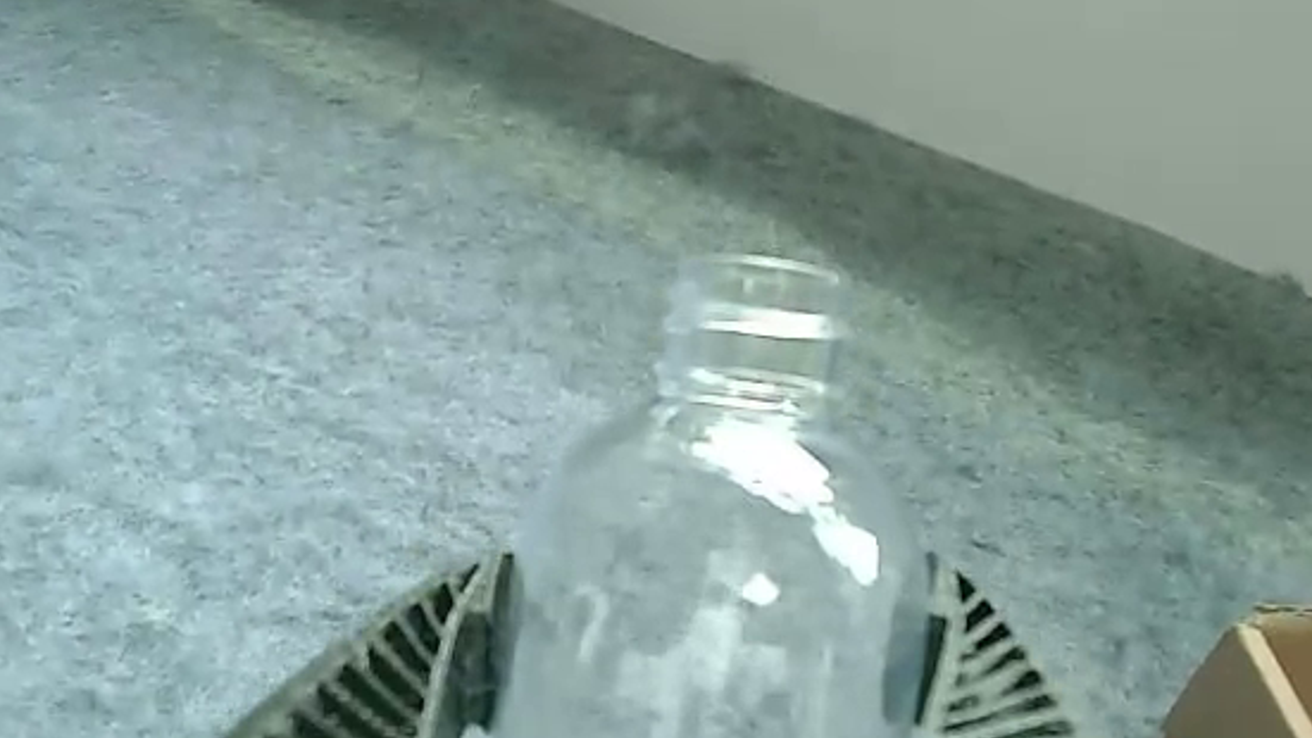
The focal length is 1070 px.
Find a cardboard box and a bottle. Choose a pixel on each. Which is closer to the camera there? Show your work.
Cardboard box: at (1260, 724), depth ≈ 21.6 cm
Bottle: at (715, 622), depth ≈ 10.3 cm
Depths: 10.3 < 21.6
Closer: bottle
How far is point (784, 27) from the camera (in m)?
0.483
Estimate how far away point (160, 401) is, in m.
0.294
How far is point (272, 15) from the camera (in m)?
0.486
